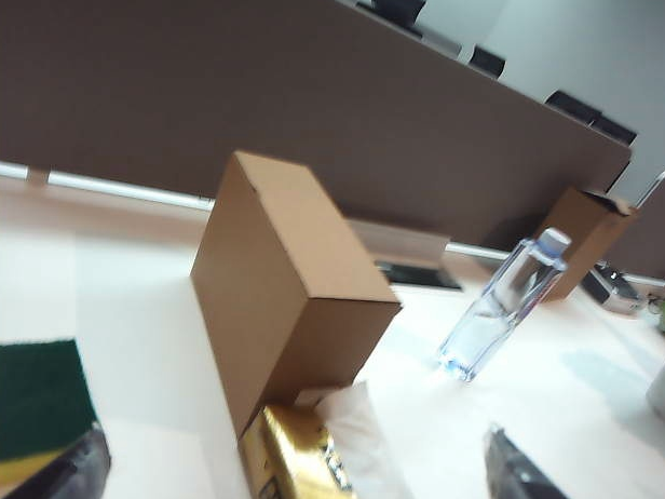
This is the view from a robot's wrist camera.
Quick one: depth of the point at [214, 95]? around 0.62 m
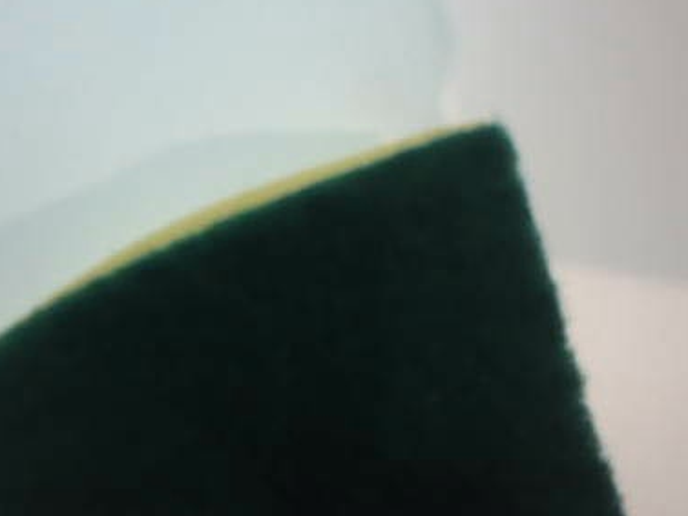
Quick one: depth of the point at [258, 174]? around 0.11 m
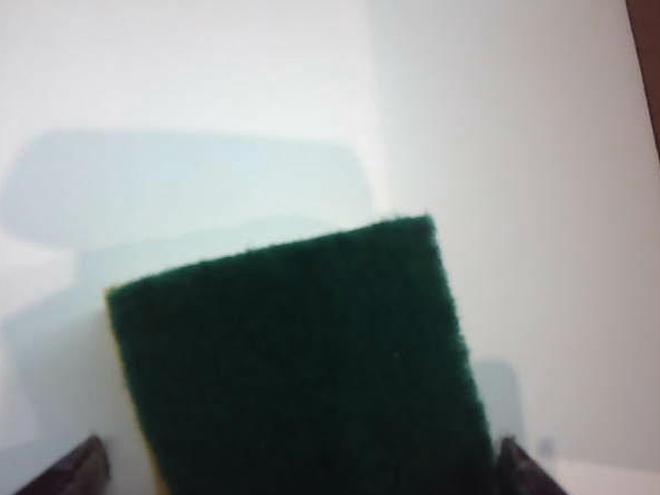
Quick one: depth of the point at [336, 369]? around 0.10 m
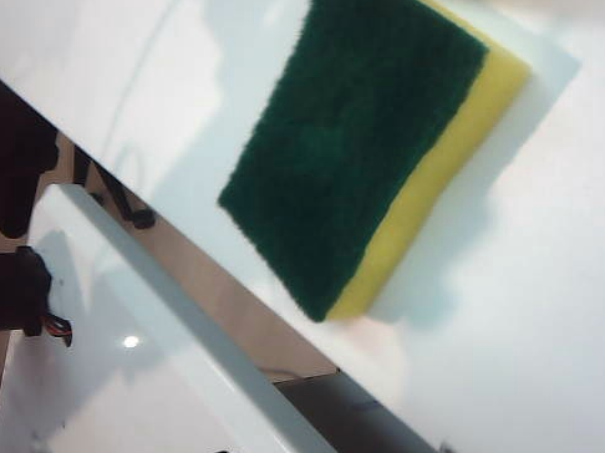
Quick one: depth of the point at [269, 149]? around 0.21 m
